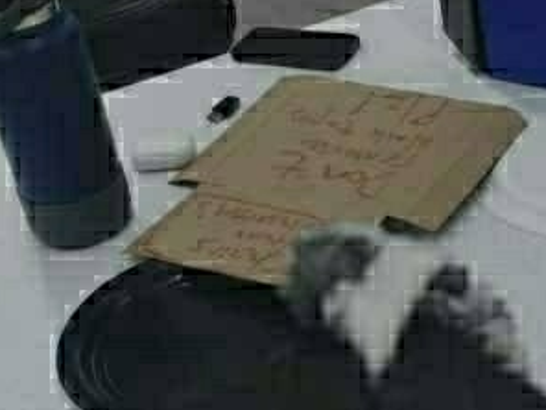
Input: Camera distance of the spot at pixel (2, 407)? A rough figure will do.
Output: It's roughly 87 centimeters from the lens.
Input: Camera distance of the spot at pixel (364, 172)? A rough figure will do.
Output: It's roughly 100 centimeters from the lens.
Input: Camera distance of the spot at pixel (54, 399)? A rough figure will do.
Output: It's roughly 86 centimeters from the lens.
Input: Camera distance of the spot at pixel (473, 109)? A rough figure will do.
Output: It's roughly 105 centimeters from the lens.
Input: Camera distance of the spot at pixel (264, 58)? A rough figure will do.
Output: It's roughly 124 centimeters from the lens.
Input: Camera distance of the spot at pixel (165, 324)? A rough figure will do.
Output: It's roughly 91 centimeters from the lens.
